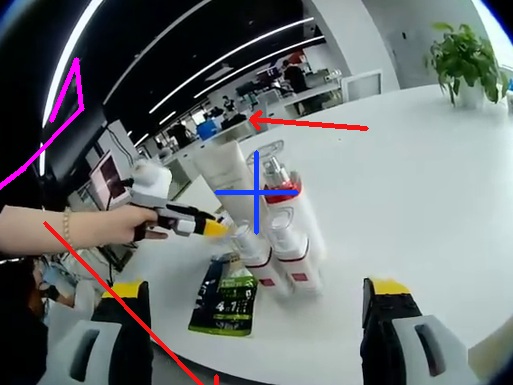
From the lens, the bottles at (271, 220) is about 0.16 metres away.
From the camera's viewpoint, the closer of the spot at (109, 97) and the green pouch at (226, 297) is the green pouch at (226, 297).
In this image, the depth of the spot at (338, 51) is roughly 1.98 metres.
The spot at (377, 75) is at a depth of 0.94 metres.
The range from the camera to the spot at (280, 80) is 4.52 metres.
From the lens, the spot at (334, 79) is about 3.75 metres away.
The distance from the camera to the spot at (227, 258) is 0.33 metres.
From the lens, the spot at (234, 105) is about 5.18 metres away.
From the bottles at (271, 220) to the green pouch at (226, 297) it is 0.17 metres.
